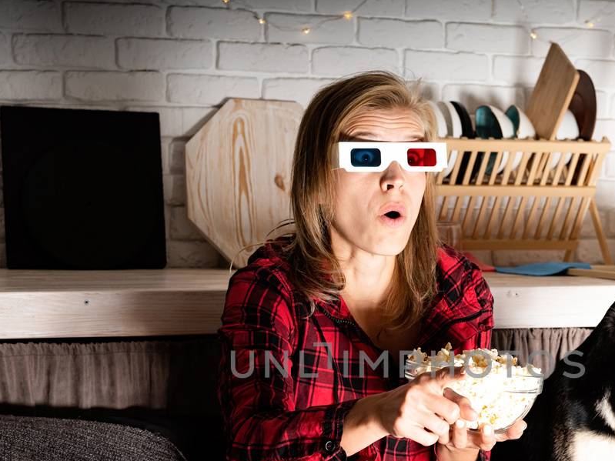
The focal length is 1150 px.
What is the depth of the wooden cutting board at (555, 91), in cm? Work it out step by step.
Endpoints: (567, 56), (535, 135)
Actual size: about 20.1 cm
Apparent size = sqrt((567 - 535)^2 + (135 - 56)^2) = 85 px
Distance from the camera = focal length * actual size / apparent size = 1150 * 20.1 / 85 = 271.9 cm
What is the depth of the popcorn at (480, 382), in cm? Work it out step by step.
Endpoints: (402, 371), (542, 390)
Actual size: about 16.8 cm
Apparent size = sqrt((542 - 402)^2 + (390 - 371)^2) = 141 px
Distance from the camera = focal length * actual size / apparent size = 1150 * 16.8 / 141 = 137.0 cm
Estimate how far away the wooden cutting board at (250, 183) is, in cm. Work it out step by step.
Endpoints: (238, 98), (238, 267)
Actual size: about 38.9 cm
Apparent size = 267 - 98 = 169 px
Distance from the camera = focal length * actual size / apparent size = 1150 * 38.9 / 169 = 264.7 cm
